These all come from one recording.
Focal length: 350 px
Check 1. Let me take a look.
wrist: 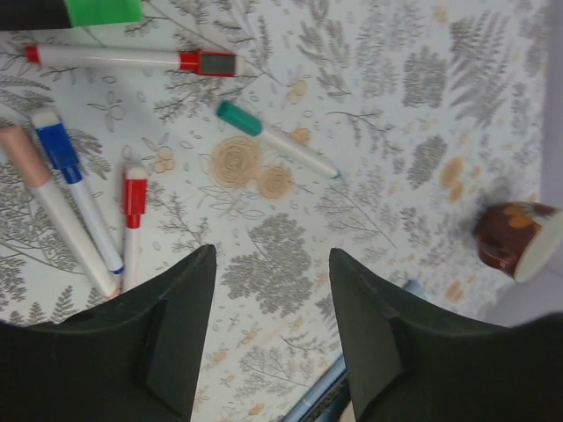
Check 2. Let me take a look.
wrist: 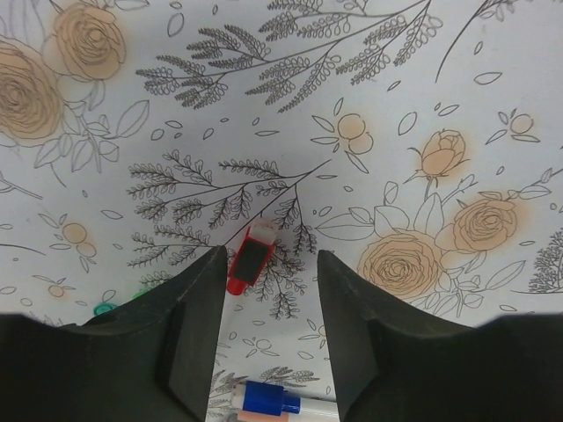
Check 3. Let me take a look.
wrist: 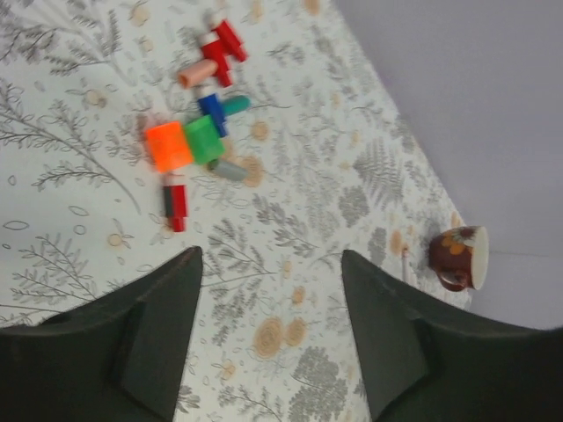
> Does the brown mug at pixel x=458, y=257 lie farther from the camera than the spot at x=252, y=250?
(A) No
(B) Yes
B
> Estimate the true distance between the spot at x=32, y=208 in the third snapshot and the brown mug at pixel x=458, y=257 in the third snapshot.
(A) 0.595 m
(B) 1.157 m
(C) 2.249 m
A
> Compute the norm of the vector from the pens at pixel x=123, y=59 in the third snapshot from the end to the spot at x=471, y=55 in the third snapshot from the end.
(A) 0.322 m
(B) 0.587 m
A
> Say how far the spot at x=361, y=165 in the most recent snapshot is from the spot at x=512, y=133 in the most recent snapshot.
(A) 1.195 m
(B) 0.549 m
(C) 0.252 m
C
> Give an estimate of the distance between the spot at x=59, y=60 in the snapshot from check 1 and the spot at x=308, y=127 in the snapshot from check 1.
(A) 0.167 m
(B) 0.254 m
A
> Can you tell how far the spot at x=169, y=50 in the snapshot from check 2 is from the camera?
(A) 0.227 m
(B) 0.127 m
B
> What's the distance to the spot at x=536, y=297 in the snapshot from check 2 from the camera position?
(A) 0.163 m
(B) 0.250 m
A
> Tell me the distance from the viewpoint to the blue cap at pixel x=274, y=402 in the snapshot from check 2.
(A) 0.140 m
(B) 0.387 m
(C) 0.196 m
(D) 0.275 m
C
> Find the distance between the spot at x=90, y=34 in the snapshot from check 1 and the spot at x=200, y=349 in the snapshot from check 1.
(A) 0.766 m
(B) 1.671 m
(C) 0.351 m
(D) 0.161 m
D
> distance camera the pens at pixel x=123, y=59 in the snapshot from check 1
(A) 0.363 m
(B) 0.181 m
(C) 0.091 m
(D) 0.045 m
B
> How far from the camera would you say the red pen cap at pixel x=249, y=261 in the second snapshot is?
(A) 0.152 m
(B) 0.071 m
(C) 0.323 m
A
